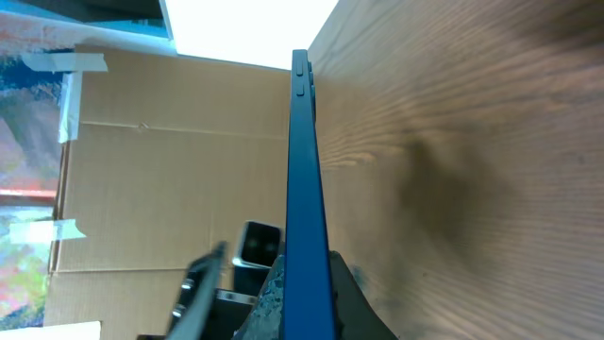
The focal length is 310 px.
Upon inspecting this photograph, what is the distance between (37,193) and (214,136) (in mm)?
443

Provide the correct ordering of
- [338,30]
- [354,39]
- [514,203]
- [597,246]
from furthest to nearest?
[338,30], [354,39], [514,203], [597,246]

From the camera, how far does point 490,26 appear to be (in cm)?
26.2

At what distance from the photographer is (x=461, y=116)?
28.9 centimetres

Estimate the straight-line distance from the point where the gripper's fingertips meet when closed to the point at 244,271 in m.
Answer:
0.21

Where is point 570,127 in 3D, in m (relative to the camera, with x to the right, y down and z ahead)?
(0.177, -0.027, 0.198)

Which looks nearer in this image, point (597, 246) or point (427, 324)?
point (597, 246)

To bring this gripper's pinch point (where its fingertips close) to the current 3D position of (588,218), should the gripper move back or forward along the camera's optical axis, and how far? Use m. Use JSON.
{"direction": "forward", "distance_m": 0.091}

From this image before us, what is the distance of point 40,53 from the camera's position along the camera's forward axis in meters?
0.76

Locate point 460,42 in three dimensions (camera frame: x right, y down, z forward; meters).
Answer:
(0.156, -0.122, 0.294)

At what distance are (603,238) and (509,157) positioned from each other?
7.9 cm

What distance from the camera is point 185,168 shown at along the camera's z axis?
0.82m

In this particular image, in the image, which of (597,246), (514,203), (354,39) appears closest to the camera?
(597,246)

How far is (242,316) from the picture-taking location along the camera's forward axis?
25.5 centimetres

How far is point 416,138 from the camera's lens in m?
0.35

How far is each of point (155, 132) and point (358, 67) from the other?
569 millimetres

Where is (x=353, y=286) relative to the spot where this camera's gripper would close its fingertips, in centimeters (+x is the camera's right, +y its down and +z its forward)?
(1.3, -0.7, -2.2)

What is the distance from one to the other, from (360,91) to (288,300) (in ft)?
1.56

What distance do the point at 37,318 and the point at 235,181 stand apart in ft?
1.85

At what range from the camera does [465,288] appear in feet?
0.89

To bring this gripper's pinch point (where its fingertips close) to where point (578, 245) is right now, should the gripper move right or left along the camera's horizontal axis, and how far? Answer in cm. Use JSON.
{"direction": "right", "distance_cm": 17.5}

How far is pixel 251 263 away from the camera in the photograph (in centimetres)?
28.7

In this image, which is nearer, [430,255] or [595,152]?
[595,152]

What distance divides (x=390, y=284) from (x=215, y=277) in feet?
0.87

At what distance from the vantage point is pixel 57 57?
2.513 feet

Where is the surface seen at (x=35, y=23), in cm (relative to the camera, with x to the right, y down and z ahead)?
(-65.9, -36.4, 76.0)
